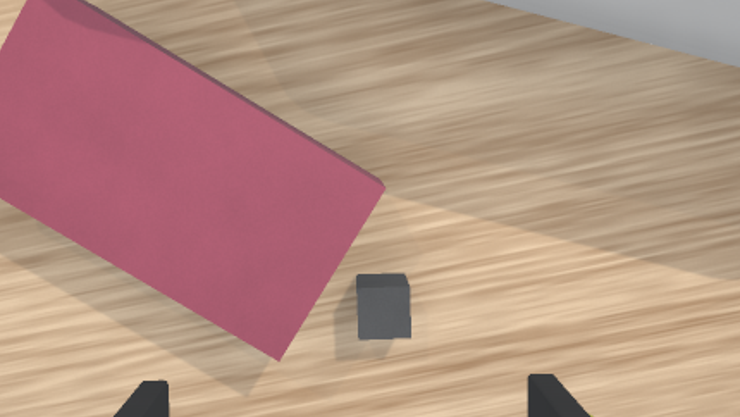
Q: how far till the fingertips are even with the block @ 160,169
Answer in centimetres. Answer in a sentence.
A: In the pointing direction, the distance still to close between the jaws and the block @ 160,169 is 2.3 cm.
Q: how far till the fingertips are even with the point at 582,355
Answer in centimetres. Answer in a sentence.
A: In the pointing direction, the distance still to close between the jaws and the point at 582,355 is 5.4 cm.
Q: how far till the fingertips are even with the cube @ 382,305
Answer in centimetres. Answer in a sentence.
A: In the pointing direction, the distance still to close between the jaws and the cube @ 382,305 is 3.7 cm.
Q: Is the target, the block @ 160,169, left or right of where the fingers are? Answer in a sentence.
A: The block @ 160,169 is positioned to the gripper's left.
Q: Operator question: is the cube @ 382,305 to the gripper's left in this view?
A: No
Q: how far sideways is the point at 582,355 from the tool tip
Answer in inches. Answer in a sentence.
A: The side offset from the fingertips to the point at 582,355 works out to 3.4 in to the right.
